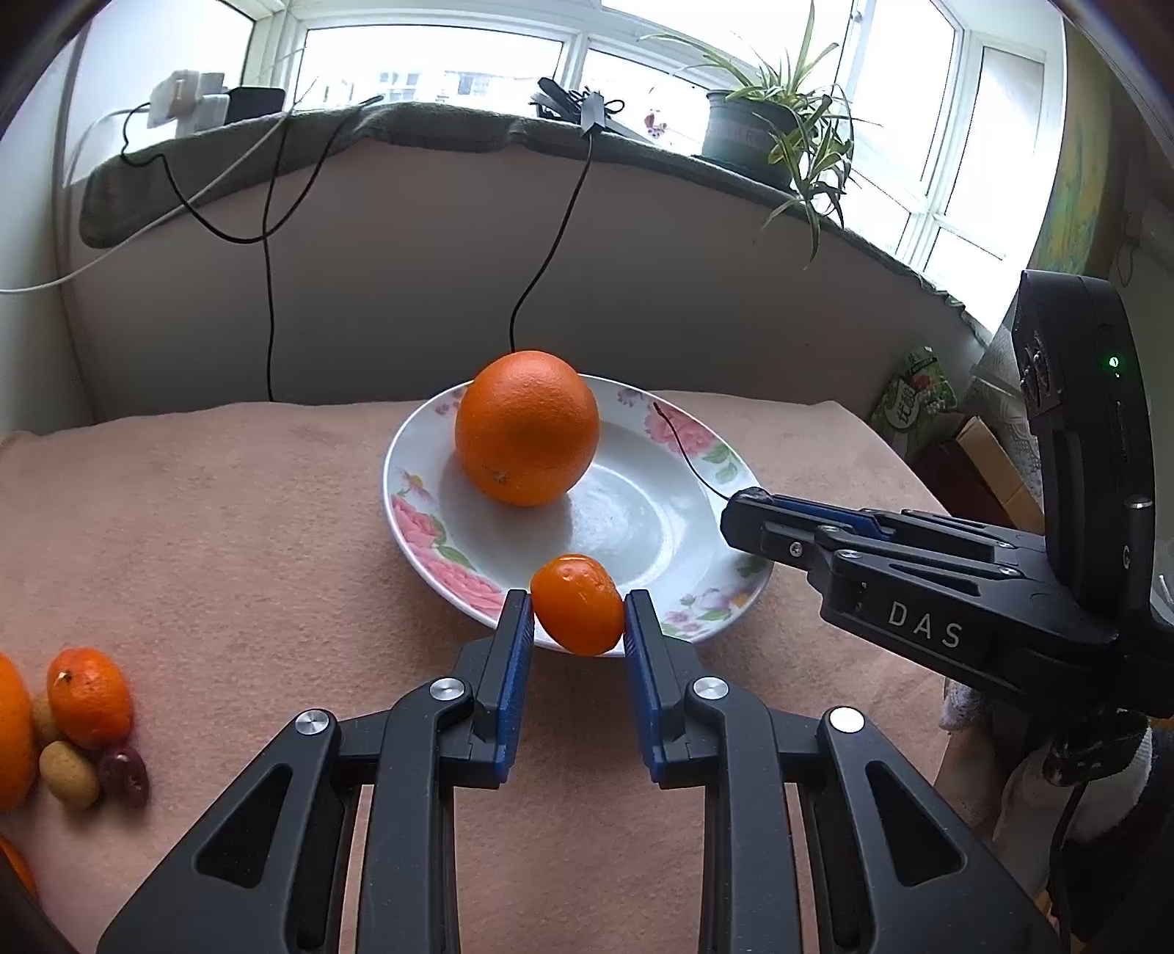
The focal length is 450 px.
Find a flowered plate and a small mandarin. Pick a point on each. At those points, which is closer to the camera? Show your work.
Flowered plate: pixel (637, 511), depth ~ 23.0 cm
Small mandarin: pixel (577, 601), depth ~ 11.0 cm
Comparison: 11.0 < 23.0
Closer to the camera: small mandarin
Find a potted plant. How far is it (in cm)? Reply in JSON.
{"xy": [800, 133], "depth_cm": 29.9}
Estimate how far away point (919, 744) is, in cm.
14.6
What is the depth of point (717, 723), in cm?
6.9
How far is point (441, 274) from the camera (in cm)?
34.1
